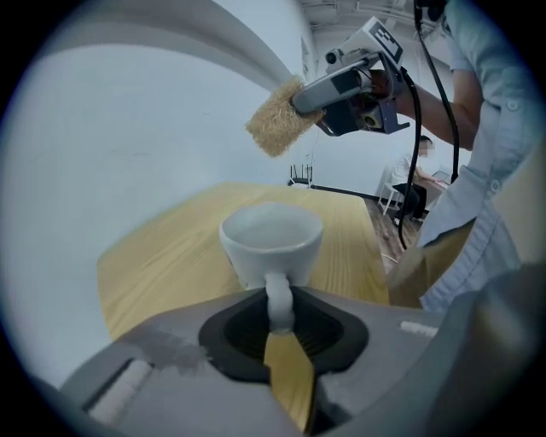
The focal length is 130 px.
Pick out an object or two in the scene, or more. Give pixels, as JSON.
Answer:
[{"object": "cup", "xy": [271, 243]}]

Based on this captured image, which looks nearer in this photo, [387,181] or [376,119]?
[376,119]

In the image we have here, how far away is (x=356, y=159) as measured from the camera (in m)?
2.18

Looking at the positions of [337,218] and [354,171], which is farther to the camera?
[354,171]

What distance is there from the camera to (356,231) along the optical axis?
29.9cm

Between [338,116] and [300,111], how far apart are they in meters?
0.07

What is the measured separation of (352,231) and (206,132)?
671 mm

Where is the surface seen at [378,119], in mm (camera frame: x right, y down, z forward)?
(131, -130, 112)

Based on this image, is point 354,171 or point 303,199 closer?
point 303,199

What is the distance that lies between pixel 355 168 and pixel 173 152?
2.86 metres

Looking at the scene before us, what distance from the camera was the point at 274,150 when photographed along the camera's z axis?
5.86 inches

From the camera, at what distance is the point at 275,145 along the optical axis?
142 mm

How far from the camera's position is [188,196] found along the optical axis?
46.9 centimetres

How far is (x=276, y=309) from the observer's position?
0.09 metres

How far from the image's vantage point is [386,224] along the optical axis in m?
1.62

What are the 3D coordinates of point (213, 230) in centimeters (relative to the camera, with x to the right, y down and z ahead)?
(-15.9, 2.7, 30.9)

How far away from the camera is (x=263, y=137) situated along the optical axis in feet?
0.44

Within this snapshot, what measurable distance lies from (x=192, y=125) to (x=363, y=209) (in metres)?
0.73
